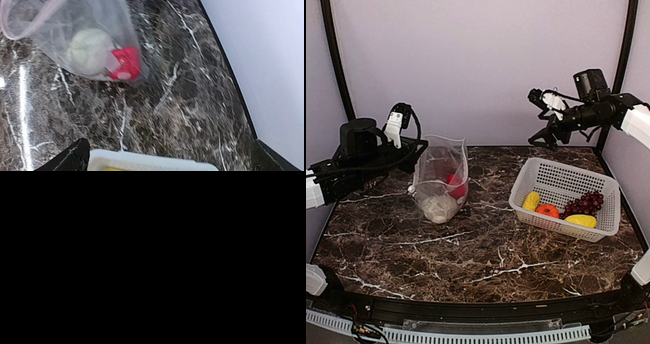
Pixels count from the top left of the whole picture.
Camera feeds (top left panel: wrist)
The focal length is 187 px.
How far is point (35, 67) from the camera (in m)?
0.380
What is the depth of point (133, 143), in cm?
38.4
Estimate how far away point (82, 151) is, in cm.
8.5
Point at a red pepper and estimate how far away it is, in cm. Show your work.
Location: (126, 63)
Opposite edges: (124, 47), (124, 79)
Size in the image = 79 - 47 = 32 px
Physical size ~ 6.5 cm
Distance = focal length * physical size / size in the image = 187 * 6.5 / 32 = 38.0 cm
